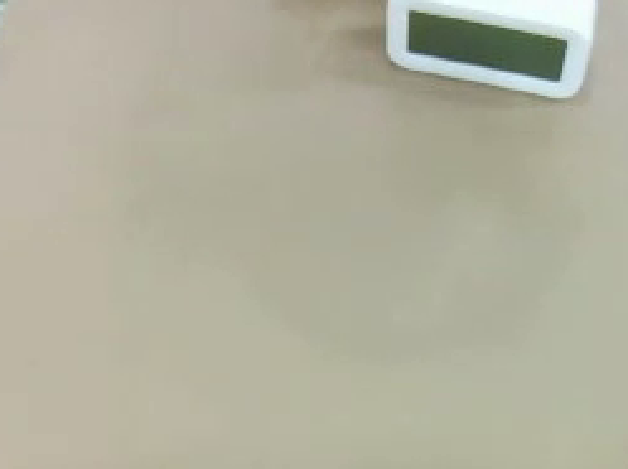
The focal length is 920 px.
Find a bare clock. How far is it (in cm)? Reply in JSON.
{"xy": [490, 23], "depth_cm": 57.5}
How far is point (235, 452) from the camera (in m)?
0.490
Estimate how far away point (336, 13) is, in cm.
65.6
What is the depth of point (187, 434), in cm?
49.4
